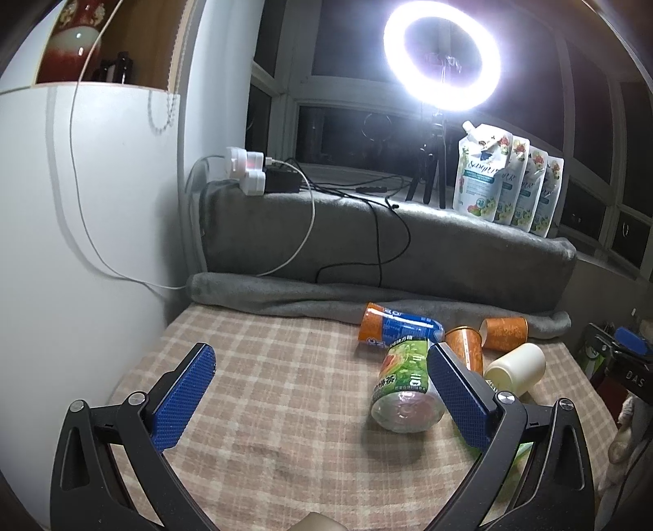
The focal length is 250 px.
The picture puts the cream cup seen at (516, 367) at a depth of 24 centimeters.
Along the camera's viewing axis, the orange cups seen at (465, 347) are 30 centimeters out.
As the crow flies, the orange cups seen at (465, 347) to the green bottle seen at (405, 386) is 14 centimeters.
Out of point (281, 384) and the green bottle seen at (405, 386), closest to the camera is the green bottle seen at (405, 386).
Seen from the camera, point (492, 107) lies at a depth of 83 centimeters.
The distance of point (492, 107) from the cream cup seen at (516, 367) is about 125 centimeters.
